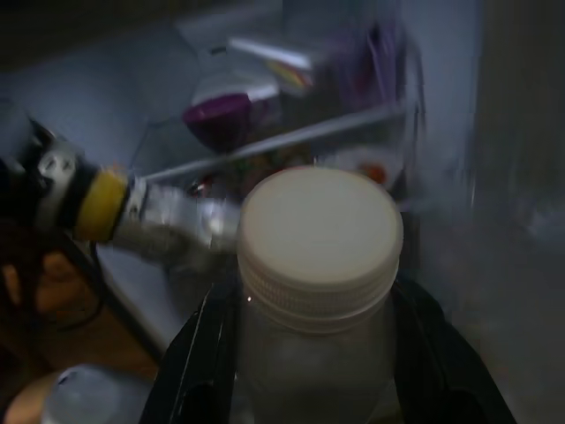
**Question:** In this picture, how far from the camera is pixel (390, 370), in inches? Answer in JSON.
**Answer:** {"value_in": 3.5}

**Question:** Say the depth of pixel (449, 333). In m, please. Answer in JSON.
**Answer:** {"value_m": 0.077}

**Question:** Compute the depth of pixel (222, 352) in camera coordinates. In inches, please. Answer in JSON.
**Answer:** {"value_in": 2.9}

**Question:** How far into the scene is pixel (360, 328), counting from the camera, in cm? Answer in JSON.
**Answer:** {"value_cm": 8.2}

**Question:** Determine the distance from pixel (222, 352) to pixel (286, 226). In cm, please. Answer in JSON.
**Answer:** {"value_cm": 2.9}

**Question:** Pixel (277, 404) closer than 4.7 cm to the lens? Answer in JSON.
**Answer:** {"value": false}

